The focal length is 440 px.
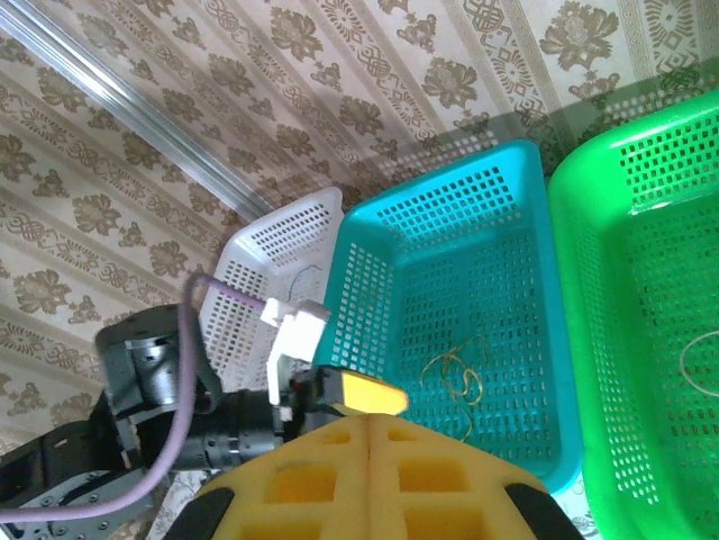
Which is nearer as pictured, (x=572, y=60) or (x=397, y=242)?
(x=572, y=60)

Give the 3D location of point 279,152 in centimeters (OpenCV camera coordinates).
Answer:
(-14.1, -19.8, 74.0)

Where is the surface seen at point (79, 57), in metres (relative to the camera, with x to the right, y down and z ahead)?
(-0.431, -0.321, 0.658)

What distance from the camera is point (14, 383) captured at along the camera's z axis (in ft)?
1.99

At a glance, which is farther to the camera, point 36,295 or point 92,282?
point 92,282

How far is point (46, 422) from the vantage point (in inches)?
24.91

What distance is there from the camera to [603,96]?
0.46 m

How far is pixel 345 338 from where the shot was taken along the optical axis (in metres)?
0.51

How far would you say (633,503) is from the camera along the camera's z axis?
0.28 m

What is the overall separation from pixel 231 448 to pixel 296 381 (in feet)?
0.22

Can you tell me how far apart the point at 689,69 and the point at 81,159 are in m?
0.80

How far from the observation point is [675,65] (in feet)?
1.35

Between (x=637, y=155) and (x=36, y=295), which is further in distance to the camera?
(x=36, y=295)

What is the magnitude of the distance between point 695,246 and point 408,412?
328 millimetres

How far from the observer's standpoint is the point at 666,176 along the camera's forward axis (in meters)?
0.42

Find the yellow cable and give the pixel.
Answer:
[460,377]

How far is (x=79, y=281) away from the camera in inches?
26.46

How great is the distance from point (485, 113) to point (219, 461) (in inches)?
18.49
